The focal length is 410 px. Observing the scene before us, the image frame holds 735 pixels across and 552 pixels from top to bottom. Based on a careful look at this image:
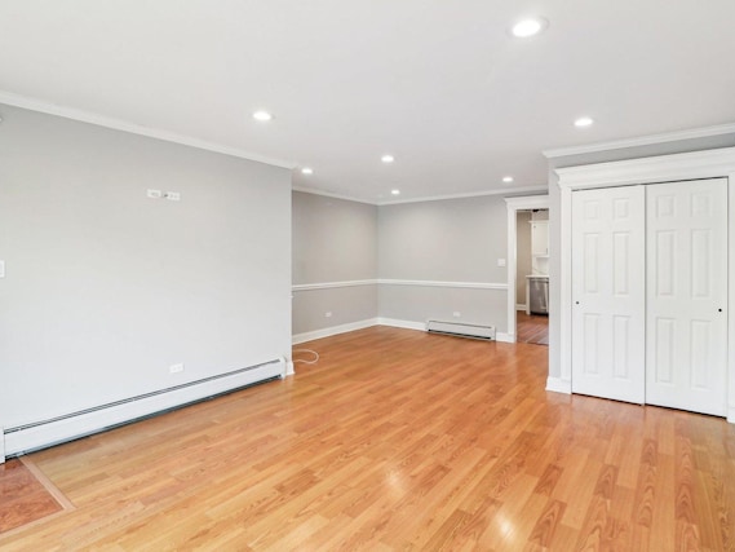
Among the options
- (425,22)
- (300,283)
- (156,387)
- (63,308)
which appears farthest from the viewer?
(300,283)

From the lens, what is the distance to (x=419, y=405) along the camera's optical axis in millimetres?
3824

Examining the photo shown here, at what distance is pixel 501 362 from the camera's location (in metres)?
5.34

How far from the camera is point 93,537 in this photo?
2.03 metres

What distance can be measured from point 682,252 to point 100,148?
496 centimetres

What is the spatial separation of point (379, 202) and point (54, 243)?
5.68 meters

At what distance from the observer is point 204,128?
11.4 feet

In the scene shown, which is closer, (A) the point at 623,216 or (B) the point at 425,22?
(B) the point at 425,22

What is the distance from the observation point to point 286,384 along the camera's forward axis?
14.7ft

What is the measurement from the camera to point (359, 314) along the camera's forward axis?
7.75 m

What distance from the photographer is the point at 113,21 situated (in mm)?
1925

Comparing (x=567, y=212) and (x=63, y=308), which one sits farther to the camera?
(x=567, y=212)

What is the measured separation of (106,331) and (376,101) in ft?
8.96

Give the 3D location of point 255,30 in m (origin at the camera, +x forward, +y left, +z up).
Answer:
(1.99, 0.54, 1.19)

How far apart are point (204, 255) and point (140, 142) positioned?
1092mm

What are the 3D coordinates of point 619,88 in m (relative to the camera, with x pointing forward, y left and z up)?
(2.62, -1.63, 1.21)

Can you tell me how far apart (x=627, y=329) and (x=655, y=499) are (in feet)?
6.15

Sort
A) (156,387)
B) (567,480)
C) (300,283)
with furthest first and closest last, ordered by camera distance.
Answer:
1. (300,283)
2. (156,387)
3. (567,480)

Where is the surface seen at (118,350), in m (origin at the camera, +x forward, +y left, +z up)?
(3.33, 2.02, -0.61)

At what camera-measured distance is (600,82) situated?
2.54 m

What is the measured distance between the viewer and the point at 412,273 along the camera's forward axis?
775 centimetres

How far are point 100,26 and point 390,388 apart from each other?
3.67 m

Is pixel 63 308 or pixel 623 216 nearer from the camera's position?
pixel 63 308
